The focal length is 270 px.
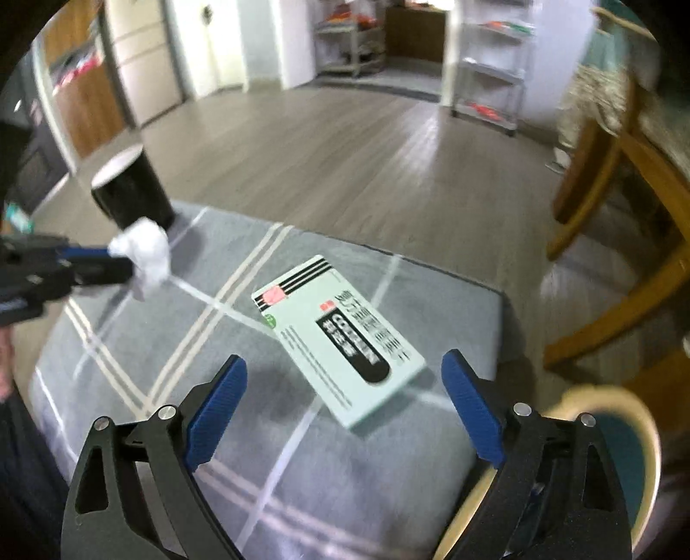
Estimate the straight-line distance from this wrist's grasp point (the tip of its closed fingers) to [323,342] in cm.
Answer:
5.2

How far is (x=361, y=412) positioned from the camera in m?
0.154

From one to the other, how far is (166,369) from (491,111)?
1.555 metres

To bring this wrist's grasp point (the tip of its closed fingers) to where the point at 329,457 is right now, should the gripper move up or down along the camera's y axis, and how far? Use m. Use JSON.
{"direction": "down", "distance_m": 0.080}

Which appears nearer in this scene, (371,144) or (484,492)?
(484,492)

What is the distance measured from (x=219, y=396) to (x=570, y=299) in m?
0.701

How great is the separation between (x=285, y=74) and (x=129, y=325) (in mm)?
1981

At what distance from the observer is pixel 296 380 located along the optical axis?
18.5 cm

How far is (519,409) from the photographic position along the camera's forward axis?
65 mm

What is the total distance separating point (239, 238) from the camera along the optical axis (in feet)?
0.880

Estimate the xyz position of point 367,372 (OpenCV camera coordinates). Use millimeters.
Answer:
(14, 57, 165)

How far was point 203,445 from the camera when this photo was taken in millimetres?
63

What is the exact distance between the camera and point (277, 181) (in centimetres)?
73.3

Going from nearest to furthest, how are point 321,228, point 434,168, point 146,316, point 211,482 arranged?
1. point 211,482
2. point 146,316
3. point 321,228
4. point 434,168

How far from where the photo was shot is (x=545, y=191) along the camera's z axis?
71.4 cm

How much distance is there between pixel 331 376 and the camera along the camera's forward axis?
0.546 ft

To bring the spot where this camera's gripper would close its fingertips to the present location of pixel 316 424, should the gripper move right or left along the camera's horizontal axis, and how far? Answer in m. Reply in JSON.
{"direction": "left", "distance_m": 0.022}

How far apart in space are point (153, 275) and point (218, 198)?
700mm

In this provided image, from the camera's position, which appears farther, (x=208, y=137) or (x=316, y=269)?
(x=208, y=137)

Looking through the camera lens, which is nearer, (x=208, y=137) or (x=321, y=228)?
(x=321, y=228)

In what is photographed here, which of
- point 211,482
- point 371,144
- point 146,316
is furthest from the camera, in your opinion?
point 371,144

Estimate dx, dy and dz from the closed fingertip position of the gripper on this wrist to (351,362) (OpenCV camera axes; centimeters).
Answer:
(0.2, 1.5, 4.1)

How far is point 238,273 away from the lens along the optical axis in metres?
0.243

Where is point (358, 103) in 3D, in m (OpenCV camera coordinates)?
(0.067, -0.963, 1.173)

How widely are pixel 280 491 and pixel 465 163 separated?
3.176ft

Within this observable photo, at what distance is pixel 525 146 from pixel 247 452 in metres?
1.428

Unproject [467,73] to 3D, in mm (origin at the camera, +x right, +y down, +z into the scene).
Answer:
(635, -1108, 949)
